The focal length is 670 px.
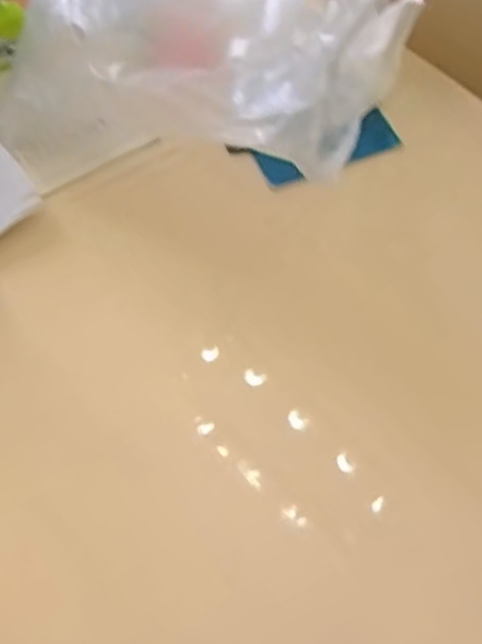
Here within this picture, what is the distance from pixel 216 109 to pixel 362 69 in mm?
225

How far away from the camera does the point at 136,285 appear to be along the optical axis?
615 millimetres

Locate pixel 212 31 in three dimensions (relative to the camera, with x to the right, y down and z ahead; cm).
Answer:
(-2.7, -24.3, 58.0)

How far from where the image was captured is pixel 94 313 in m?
0.601

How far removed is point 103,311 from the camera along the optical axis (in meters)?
0.604

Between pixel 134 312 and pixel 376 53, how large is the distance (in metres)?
0.354

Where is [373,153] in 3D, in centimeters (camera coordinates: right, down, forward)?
(12.4, -16.2, 68.7)

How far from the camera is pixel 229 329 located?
63.3 cm

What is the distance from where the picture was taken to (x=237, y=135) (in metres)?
0.520

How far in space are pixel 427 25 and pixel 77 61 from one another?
43.9 cm

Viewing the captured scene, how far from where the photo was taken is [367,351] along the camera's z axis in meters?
0.639

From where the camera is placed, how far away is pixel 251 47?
1.911 ft

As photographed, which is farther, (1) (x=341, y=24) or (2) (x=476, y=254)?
(2) (x=476, y=254)

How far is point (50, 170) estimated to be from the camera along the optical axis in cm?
63.2

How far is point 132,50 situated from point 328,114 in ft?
0.681

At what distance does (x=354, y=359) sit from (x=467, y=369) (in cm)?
9.7

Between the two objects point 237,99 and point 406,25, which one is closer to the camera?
point 237,99

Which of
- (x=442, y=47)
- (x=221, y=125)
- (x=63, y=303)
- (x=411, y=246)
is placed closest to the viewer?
(x=221, y=125)

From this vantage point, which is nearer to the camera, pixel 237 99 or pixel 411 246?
pixel 237 99

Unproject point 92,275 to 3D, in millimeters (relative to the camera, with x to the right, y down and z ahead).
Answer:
(-136, -42, 603)

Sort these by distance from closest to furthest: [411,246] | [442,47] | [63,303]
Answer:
1. [63,303]
2. [411,246]
3. [442,47]

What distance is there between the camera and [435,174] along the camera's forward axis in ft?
2.245

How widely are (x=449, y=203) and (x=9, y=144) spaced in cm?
41.9
